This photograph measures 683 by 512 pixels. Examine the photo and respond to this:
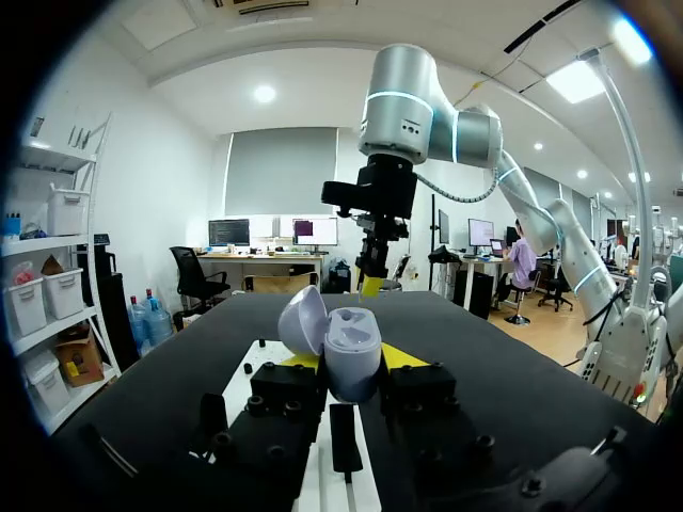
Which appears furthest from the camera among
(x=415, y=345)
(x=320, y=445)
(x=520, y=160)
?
(x=520, y=160)

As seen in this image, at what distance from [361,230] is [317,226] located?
0.598 meters

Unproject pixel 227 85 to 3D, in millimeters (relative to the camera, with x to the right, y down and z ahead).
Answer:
(-1275, -1792, 1512)

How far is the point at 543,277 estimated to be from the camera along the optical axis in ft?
9.830

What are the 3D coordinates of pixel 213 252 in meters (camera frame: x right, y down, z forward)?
(-1.647, -0.096, 2.322)

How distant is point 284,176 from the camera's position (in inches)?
107.63

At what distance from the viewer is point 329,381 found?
0.291 ft

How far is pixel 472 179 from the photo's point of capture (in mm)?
2833

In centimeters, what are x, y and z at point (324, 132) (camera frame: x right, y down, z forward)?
(-37.4, -175.6, 272.7)

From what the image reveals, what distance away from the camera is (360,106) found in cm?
219.1

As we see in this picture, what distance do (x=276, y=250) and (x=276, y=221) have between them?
1.573 feet

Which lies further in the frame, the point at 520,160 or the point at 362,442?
the point at 520,160

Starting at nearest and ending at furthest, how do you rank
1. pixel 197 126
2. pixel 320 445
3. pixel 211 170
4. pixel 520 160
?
pixel 320 445 → pixel 197 126 → pixel 211 170 → pixel 520 160

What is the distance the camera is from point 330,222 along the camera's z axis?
259.2cm

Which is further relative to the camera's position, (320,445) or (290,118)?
(290,118)

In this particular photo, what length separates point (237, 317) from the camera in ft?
1.516

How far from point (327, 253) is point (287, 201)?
88.7 cm

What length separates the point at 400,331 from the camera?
0.429 metres

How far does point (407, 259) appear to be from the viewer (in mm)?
1764

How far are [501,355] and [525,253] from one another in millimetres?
2234

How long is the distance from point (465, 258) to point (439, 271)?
0.686m

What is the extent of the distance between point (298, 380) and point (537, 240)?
697 mm

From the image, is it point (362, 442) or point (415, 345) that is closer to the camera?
point (362, 442)
